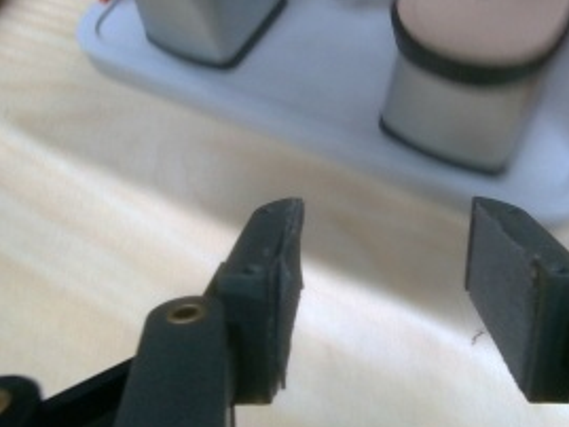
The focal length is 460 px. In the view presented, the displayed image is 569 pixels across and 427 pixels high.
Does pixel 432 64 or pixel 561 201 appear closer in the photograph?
pixel 432 64

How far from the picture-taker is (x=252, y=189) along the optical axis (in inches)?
7.39

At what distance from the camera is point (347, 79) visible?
184 mm

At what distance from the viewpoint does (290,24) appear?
205 mm

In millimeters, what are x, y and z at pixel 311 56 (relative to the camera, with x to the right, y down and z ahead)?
(12, -67, 194)

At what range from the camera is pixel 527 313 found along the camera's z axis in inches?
2.81

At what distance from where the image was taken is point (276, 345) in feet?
0.248

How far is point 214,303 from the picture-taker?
0.239 feet

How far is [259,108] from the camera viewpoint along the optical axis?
7.42 inches

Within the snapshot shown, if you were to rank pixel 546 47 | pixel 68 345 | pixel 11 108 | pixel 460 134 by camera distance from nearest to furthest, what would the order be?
pixel 546 47 < pixel 460 134 < pixel 68 345 < pixel 11 108

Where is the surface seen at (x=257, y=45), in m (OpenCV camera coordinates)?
(-0.011, -0.073, 0.202)

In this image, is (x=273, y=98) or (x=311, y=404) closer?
(x=311, y=404)

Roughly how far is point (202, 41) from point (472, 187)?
4.84 inches

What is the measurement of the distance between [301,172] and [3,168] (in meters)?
0.133

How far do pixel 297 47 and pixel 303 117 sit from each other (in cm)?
3.8

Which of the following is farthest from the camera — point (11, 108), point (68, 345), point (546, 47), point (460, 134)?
point (11, 108)

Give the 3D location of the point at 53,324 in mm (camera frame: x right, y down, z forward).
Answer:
(-84, 41, 182)

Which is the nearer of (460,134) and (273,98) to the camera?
(460,134)

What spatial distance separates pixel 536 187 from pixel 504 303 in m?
0.089

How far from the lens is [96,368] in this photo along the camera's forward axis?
0.564 ft

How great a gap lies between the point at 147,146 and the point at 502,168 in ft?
0.477

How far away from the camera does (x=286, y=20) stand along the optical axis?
20.7cm

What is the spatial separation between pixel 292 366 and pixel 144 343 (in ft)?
0.330
